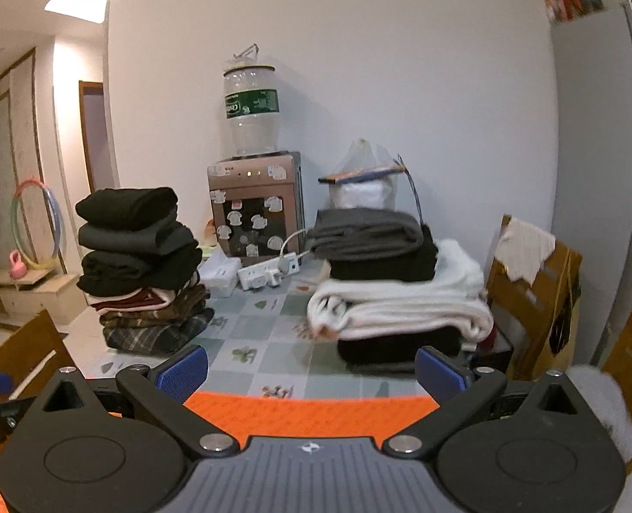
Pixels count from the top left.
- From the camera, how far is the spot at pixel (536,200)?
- 110.7 centimeters.
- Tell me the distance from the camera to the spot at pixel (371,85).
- 102.8 centimeters.
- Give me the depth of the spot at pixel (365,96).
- 104.5 centimeters.
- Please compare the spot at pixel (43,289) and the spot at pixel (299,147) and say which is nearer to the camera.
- The spot at pixel (299,147).
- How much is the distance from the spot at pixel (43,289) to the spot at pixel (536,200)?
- 350.5 centimeters.
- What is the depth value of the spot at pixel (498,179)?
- 110.2 centimeters.
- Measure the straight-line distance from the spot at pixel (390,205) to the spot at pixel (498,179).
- 63.5 centimeters.
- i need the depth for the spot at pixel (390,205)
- 80.2 centimeters.
